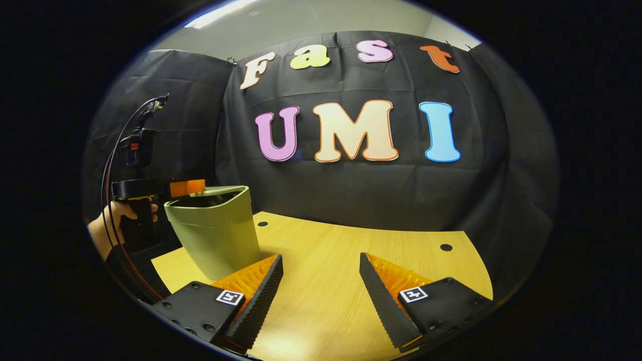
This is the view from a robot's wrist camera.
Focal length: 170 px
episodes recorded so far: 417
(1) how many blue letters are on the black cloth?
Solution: just one
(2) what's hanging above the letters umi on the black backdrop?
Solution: the letters that spell fast are above them.
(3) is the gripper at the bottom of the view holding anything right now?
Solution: no, nothing
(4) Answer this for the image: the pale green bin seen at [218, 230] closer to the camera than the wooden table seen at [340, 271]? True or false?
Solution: true
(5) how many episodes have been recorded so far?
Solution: 417 episodes have been recorded so far.
